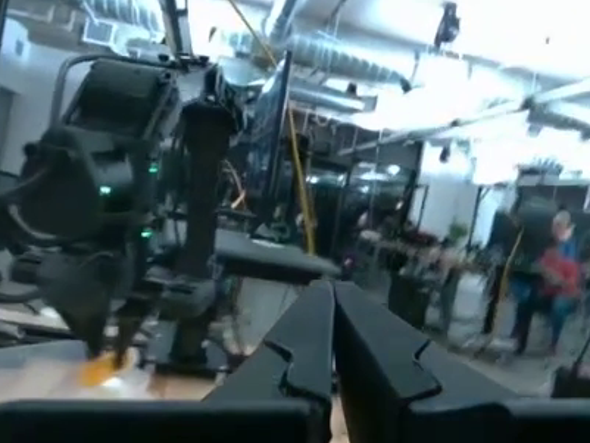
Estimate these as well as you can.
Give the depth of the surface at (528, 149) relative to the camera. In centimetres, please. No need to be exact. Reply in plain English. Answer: Looking through the camera, the surface at (528, 149) is about 524 centimeters away.
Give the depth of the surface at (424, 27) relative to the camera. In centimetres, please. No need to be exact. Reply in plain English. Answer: Looking through the camera, the surface at (424, 27) is about 451 centimeters away.
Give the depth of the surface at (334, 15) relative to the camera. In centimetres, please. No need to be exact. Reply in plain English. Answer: Looking through the camera, the surface at (334, 15) is about 457 centimeters away.
